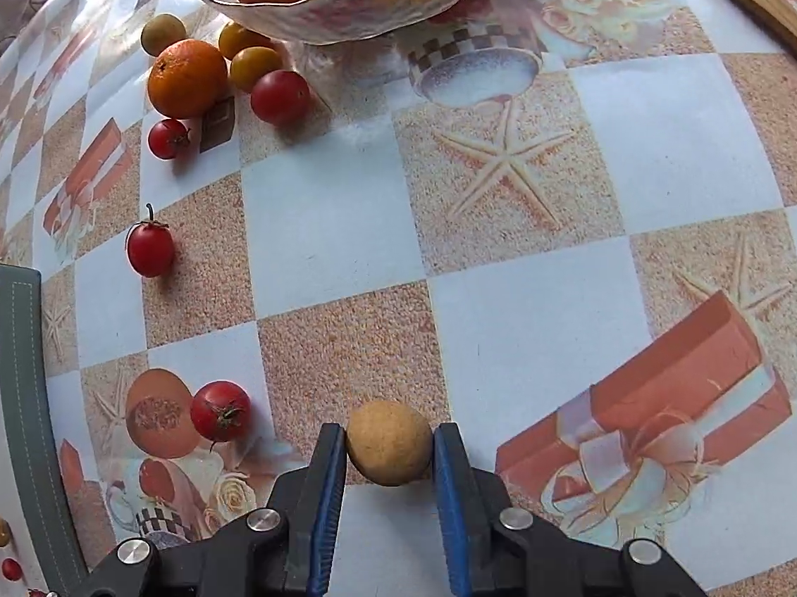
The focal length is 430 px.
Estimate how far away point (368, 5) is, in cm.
10.9
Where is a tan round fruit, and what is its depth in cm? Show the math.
Location: (389, 442)
Edges: (389, 400), (389, 486)
Apparent span = 486 - 400 = 86 px
Real span ≈ 2.4 cm
Distance from the camera = focal length · real span / apparent span = 430 · 2.4 / 86 = 12.0 cm
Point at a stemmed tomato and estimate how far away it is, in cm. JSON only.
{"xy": [220, 410], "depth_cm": 14.4}
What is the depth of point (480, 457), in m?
0.130
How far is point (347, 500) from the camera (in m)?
0.144
